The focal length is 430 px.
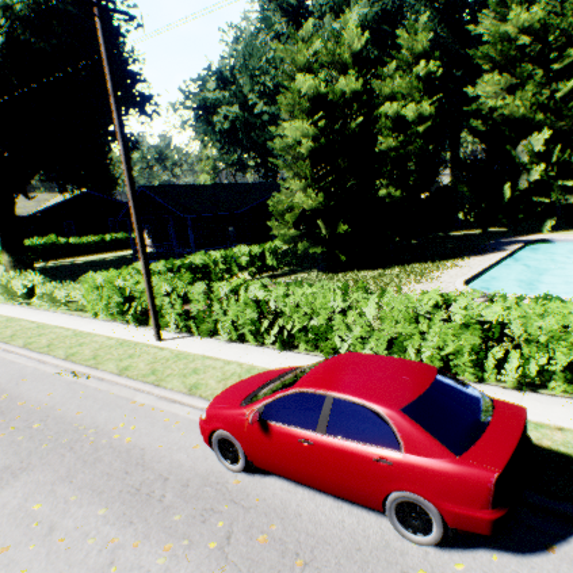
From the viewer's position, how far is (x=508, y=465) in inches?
169

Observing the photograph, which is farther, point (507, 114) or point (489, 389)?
point (507, 114)

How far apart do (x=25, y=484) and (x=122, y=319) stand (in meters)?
10.0

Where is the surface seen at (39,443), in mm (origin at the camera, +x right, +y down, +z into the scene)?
(-4454, 2913, 8249)

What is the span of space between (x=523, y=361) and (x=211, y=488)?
6552 mm

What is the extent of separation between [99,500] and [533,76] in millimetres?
41215

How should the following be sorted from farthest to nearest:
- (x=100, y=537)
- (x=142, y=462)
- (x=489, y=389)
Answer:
(x=489, y=389), (x=142, y=462), (x=100, y=537)

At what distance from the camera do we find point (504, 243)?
100 feet

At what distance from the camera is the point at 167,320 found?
1494 centimetres

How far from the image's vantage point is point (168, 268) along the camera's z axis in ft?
64.8

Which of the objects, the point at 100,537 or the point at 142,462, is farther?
the point at 142,462

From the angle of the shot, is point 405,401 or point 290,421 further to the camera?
point 290,421

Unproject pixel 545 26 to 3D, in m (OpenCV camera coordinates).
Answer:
(19.32, -19.20, 31.86)

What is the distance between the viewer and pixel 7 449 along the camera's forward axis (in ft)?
26.8

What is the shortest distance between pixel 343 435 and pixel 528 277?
93.6ft

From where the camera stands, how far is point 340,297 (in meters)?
11.1

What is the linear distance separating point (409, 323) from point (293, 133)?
15967 millimetres

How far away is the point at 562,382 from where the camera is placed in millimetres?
8134

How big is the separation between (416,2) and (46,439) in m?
72.0

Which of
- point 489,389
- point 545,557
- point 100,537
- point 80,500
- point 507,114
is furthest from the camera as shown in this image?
point 507,114

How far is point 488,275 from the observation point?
22.3 meters

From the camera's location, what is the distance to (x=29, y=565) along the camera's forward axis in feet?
17.2

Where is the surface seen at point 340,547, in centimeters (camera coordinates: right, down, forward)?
(64, 307, 481)
